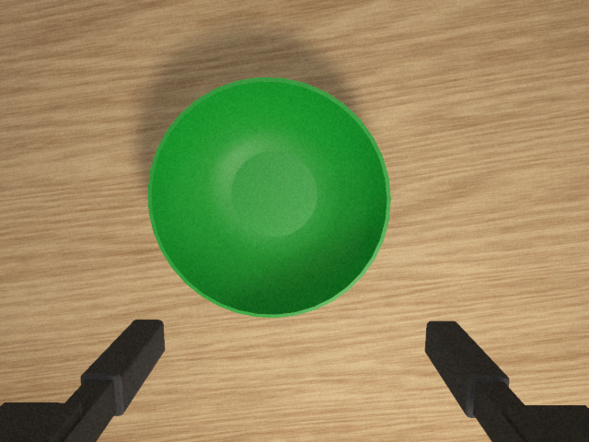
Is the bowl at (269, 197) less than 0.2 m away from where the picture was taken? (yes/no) no
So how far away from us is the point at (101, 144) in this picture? 0.346 m
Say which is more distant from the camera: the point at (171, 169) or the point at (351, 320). the point at (351, 320)
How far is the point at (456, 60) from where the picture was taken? 0.324 m
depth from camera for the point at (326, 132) 0.315 m
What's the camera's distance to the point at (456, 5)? 0.315 m
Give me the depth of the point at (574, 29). 0.317 m
